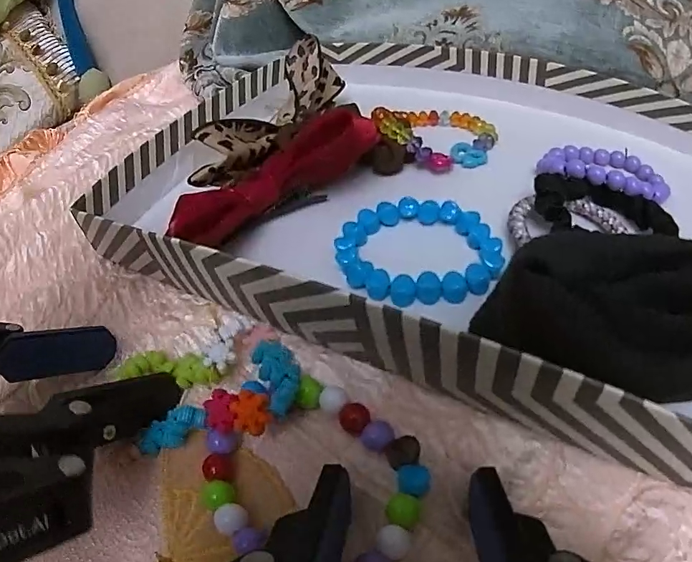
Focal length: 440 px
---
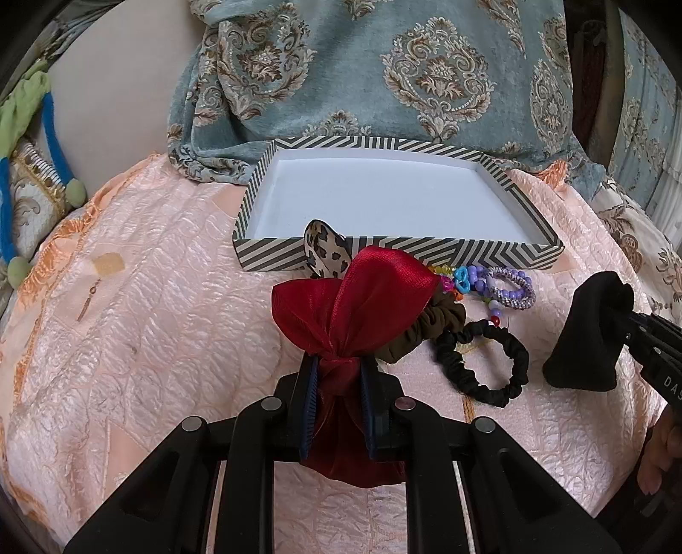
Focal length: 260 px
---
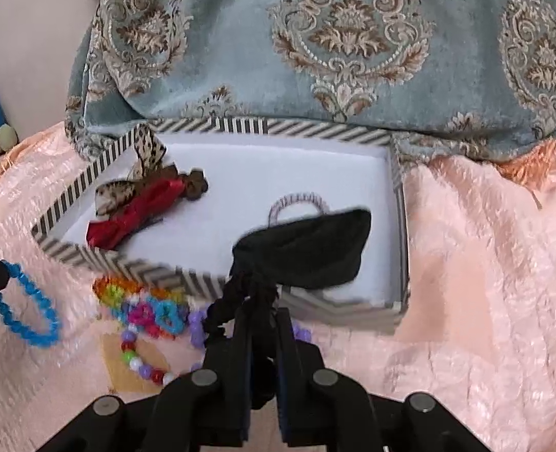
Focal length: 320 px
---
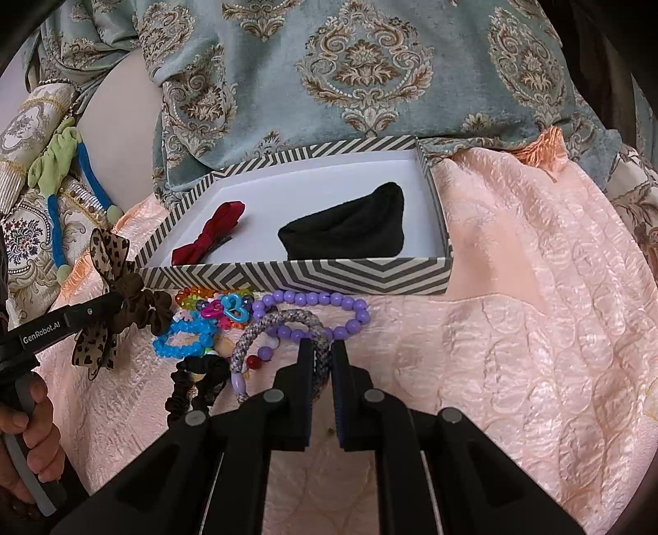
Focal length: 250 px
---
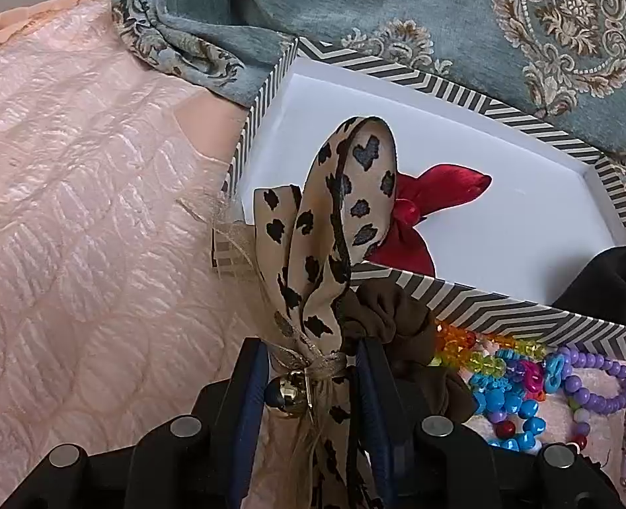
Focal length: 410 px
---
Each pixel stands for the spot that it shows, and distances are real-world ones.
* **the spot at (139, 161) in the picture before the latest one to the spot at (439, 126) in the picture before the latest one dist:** 725 millimetres
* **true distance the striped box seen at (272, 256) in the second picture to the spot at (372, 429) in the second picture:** 158 millimetres
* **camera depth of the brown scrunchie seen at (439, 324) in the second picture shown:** 144 millimetres
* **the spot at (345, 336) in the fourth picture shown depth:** 155 millimetres
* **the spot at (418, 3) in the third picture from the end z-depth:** 298 millimetres
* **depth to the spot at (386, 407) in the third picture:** 71 millimetres
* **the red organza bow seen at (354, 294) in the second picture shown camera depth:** 111 millimetres
